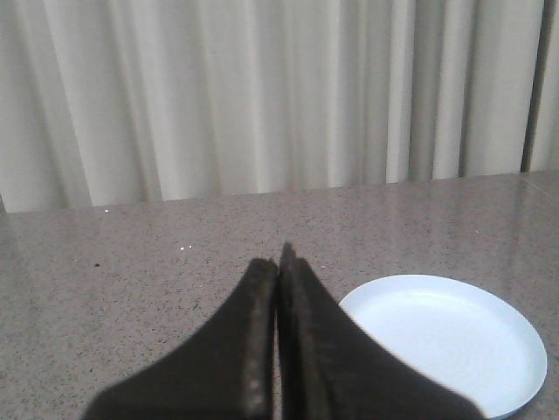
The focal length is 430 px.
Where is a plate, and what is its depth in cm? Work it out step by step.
Location: (449, 328)
Endpoints: (377, 279), (538, 389)
Apparent size = √((538 − 377)² + (389 − 279)²) = 195 px
Real size ≈ 17.7 cm
Depth = focal length × real size ÷ apparent size = 430 × 17.7 ÷ 195 = 39.0 cm
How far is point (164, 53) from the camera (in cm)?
68.4
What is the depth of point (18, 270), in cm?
59.2
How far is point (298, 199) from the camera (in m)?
0.748
